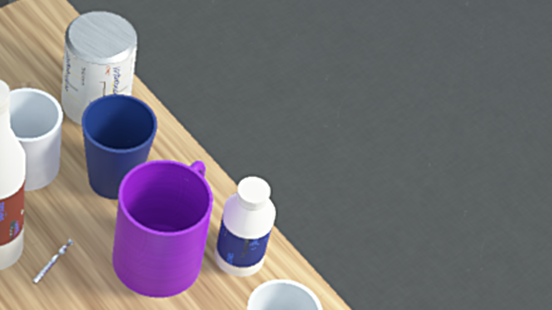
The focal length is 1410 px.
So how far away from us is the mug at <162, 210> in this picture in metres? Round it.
The camera sees the mug at <162, 210> at a depth of 1.4 m.
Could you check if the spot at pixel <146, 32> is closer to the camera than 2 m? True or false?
False
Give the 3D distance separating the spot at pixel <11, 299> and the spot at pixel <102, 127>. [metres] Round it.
The estimated distance from the spot at pixel <102, 127> to the spot at pixel <11, 299> is 0.2 m.
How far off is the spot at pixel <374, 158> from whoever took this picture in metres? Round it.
From the viewpoint of this photo, the spot at pixel <374, 158> is 2.7 m away.
